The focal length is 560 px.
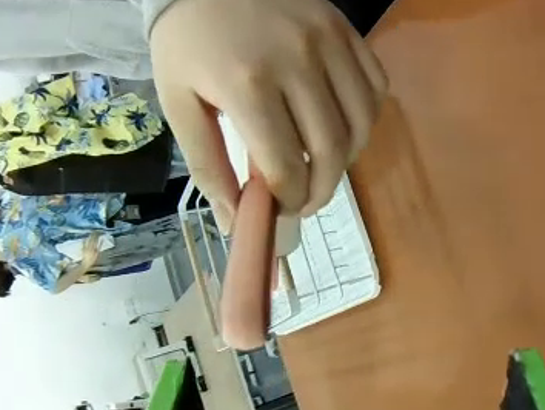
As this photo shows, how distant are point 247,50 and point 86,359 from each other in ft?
15.819

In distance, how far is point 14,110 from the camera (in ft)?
5.709

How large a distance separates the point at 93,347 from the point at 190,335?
262.5cm

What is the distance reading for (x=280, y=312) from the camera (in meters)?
1.082

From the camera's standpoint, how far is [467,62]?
543mm

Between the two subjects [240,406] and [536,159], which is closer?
[536,159]

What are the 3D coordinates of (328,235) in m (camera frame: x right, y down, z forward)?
(0.086, 0.046, 0.860)

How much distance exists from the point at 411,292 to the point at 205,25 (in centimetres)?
49.9

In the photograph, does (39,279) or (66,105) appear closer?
(66,105)

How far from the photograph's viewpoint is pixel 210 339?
2169 mm

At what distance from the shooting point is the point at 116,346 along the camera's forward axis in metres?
4.810

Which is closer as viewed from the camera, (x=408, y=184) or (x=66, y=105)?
(x=408, y=184)

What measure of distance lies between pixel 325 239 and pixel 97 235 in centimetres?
180.8

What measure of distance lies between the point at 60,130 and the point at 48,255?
768 millimetres

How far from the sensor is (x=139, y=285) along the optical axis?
5173 mm

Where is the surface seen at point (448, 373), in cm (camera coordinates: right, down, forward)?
(21.5, 20.9, 64.5)

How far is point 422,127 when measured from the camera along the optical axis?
2.059 ft

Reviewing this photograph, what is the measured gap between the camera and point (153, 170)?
6.634 feet

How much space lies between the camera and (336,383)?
3.030 ft

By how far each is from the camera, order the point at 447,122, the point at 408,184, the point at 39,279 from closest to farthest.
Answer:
the point at 447,122
the point at 408,184
the point at 39,279

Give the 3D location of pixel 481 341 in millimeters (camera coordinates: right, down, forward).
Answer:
(232, 154, 585)

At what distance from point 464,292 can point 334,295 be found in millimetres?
304

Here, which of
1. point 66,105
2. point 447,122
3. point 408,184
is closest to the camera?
point 447,122
